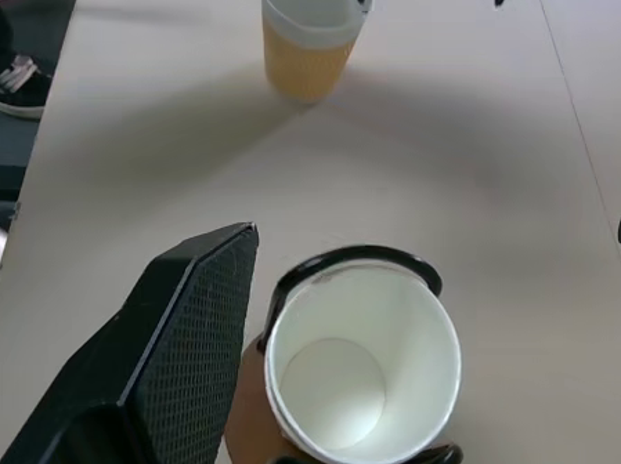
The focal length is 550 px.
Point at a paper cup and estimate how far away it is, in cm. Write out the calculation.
Location: (311, 13)
Edge pixels: (263, 26), (361, 26)
Size in the image = 361 - 263 = 98 px
Actual size ≈ 6.0 cm
Distance = focal length * actual size / size in the image = 550 * 6.0 / 98 = 33.7 cm
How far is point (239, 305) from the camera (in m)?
0.093
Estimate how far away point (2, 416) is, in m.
0.254
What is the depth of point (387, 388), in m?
0.285
